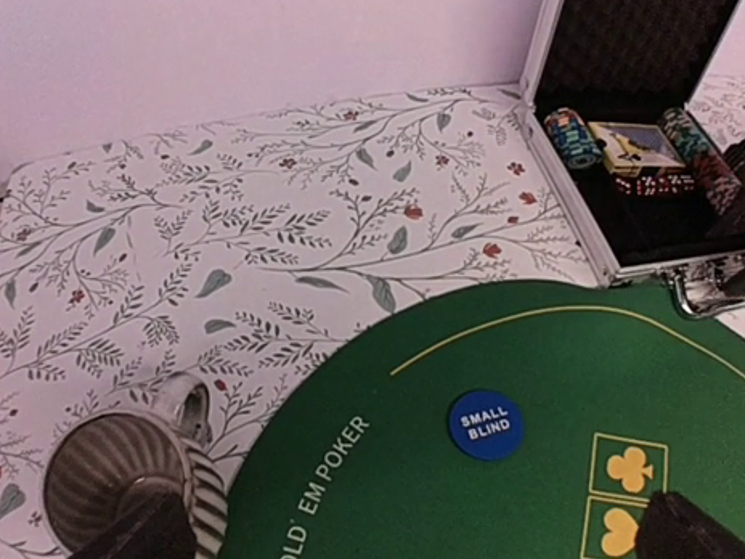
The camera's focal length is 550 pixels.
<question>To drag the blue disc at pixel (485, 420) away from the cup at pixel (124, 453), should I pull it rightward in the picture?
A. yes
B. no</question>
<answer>A. yes</answer>
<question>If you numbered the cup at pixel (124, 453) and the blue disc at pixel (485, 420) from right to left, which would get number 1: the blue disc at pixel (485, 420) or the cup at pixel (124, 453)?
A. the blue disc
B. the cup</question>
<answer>A. the blue disc</answer>
